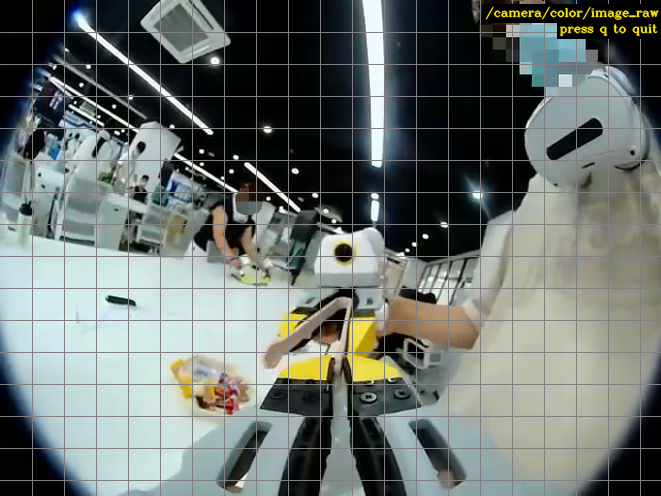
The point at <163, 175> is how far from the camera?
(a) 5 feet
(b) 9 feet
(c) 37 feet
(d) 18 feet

b

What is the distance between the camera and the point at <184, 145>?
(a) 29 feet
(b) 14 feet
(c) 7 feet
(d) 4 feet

b

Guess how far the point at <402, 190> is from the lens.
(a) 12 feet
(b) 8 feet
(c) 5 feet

a

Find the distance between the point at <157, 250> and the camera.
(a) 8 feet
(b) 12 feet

a

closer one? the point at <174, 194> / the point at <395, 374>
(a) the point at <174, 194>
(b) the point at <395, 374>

b

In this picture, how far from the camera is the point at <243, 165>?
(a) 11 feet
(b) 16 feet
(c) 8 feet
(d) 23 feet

b

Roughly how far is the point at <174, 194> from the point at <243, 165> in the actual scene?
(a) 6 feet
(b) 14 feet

a

